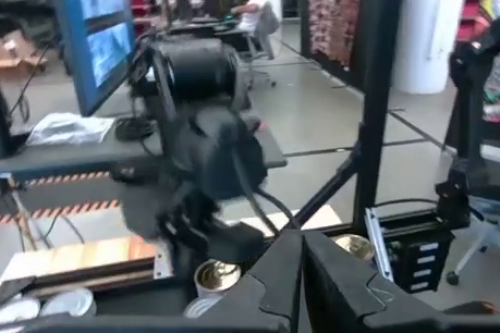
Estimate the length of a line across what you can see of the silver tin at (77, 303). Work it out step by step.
True span ≈ 9.3 cm
Edge pixels: (46, 303), (95, 303)
Span in the image = 95 - 46 = 49 px
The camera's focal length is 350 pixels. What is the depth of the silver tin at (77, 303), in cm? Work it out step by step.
Depth = focal length × true span / span in the image = 350 × 9.3 / 49 = 66.4 cm
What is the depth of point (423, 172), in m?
2.801
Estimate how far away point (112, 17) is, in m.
1.096
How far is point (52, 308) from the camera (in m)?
0.627
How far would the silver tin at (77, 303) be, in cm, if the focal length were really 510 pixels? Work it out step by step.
Depth = focal length × true span / span in the image = 510 × 9.3 / 49 = 96.8 cm
